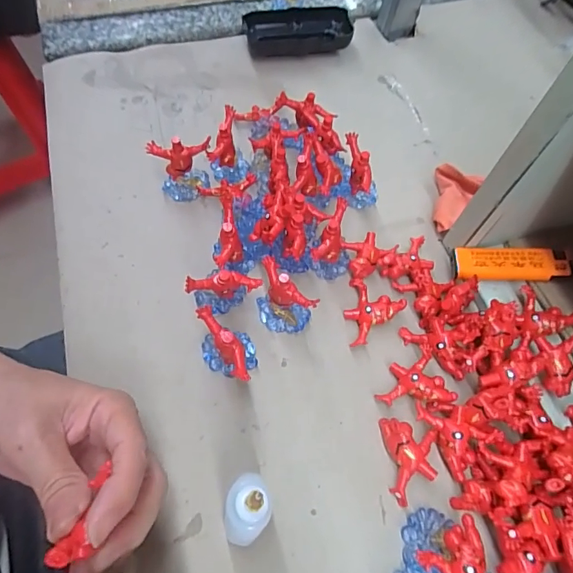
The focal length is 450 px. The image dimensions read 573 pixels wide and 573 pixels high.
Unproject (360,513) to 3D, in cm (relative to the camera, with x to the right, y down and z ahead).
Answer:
(4.3, 13.4, 27.4)

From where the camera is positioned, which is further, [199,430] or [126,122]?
[126,122]

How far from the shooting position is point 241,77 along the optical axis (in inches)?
17.17

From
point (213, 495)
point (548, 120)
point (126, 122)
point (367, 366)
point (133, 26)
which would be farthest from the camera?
point (133, 26)

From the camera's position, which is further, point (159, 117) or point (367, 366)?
point (159, 117)

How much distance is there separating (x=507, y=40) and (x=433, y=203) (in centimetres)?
27.5

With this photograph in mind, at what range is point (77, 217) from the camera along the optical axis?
0.345 m

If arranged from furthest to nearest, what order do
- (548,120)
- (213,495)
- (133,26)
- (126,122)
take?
(133,26)
(126,122)
(213,495)
(548,120)

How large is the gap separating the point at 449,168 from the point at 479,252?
0.091m

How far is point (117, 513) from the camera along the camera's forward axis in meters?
0.181

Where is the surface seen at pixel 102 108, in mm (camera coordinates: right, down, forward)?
(-171, -165, 401)

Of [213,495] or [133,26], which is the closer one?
[213,495]

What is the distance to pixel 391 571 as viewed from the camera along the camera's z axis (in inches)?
10.26

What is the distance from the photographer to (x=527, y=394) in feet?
0.956

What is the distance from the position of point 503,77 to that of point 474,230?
294 mm

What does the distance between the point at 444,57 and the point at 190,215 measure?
350 millimetres

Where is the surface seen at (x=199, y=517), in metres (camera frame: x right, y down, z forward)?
(-0.051, 0.134, 0.263)

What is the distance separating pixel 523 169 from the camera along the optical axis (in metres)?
0.266

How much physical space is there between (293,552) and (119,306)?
0.192 metres

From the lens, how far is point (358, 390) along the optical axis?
305 millimetres

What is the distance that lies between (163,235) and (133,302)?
0.204 feet

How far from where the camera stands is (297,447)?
0.287m

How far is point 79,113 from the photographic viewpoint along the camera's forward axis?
39.8 cm
